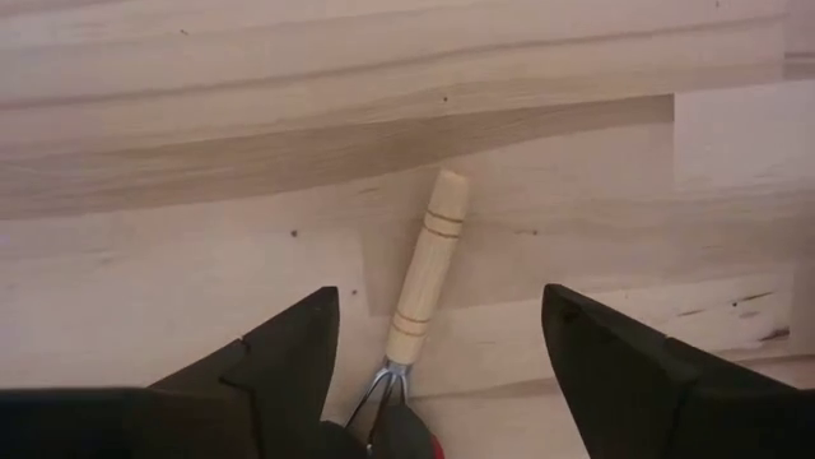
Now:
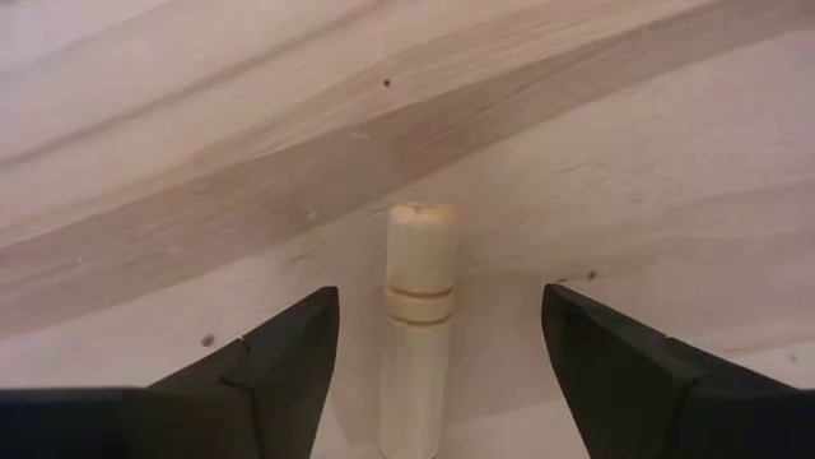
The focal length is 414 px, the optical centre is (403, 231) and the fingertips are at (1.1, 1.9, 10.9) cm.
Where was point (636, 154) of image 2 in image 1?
[567, 169]
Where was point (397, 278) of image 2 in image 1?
[435, 207]
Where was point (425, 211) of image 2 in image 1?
[459, 175]
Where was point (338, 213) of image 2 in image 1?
[399, 168]
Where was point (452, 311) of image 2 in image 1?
[460, 235]
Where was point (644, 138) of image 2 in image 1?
[572, 161]
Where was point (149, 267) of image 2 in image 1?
[265, 178]
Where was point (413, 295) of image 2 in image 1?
[442, 217]
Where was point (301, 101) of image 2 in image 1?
[394, 97]
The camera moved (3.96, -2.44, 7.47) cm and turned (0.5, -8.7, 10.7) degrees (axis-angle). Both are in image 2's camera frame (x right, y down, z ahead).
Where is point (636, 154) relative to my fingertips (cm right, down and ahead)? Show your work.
Same point in image 1: (567, 169)
Lens distortion: small
Corrected for the turn = (567, 169) rotated by (-0.5, 8.7, -10.7) degrees = (629, 131)
Parallax in y = 131 − 154 = -23 px
Pixels from centre = 131 − 231 = -100 px
Depth = (focal length × move down − pixels from centre × move ahead) / parallax = (414 × (-2.44) − (-100) × 7.47) / (-23) = (-1010.16 − (-747)) / (-23) = -263.16 / (-23) = 11.4 cm
Right of the camera = (x − centre x) × depth / focal length = (636 − 403) × 11.4 / 414 = 6.4 cm
Down from the camera = (y − centre y) × depth / focal length = (154 − 231) × 11.4 / 414 = -2.1 cm
From the fingertips = (right, down, depth) − fingertips = (6.4, -2.1, 11.4) − (1.1, 1.9, 10.9) = (5.3, -4.0, 0.5) cm
Would the fingertips close on that exact spot? no
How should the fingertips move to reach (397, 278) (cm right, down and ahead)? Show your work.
Same point in image 1: (435, 207)
Lens distortion: small
Corrected for the turn = (435, 207) rotated by (-0.5, 8.7, -10.7) degrees = (494, 199)
Parallax in x = 494 − 397 = 97 px
Pixels from centre = 494 − 403 = 91 px
Depth = (focal length × move right − pixels from centre × move ahead) / parallax = (414 × 3.96 − 91 × 7.47) / 97 = (1639.44 − 679.77) / 97 = 959.67 / 97 = 9.9 cm
Right of the camera = (x − centre x) × depth / focal length = (397 − 403) × 9.9 / 414 = -0.1 cm
Down from the camera = (y − centre y) × depth / focal length = (278 − 231) × 9.9 / 414 = 1.1 cm
From the fingertips = (right, down, depth) − fingertips = (-0.1, 1.1, 9.9) − (1.1, 1.9, 10.9) = (-1.2, -0.8, -1.0) cm
Would the fingertips close on that exact spot? maybe
